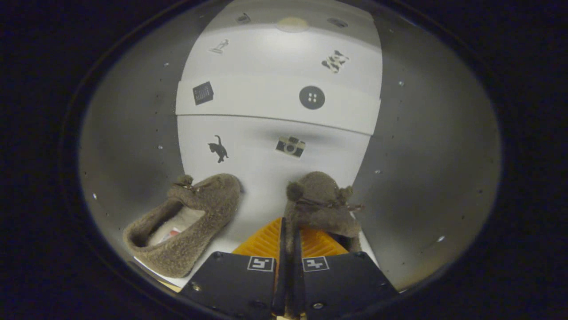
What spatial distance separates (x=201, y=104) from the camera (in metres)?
0.17

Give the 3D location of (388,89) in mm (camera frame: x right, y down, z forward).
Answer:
(155, -128, 151)

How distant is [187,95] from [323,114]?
21.5cm

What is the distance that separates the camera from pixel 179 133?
0.19 m

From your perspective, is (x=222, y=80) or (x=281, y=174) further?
(x=281, y=174)

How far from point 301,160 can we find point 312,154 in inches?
0.78

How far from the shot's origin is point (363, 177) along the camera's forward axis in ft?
0.73

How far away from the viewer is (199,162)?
22.1 centimetres

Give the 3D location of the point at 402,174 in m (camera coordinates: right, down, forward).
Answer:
(0.144, 0.018, 0.136)

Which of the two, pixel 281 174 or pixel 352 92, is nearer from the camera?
pixel 352 92

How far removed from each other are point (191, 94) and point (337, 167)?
277mm

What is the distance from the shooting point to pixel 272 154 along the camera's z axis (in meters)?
0.21

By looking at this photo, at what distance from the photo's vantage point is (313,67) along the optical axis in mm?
151

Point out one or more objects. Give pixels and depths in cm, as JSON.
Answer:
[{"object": "dark square sticker", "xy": [203, 93], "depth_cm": 16.2}, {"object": "cabinet", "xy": [275, 111], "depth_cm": 18.2}, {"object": "round button sticker", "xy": [311, 97], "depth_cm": 17.3}, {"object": "cat sticker", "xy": [218, 149], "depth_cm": 20.9}]

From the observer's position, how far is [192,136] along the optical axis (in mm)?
197

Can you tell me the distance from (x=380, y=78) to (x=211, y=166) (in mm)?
332

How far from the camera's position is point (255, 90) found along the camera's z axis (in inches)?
6.55

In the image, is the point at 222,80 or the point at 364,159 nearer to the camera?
the point at 222,80
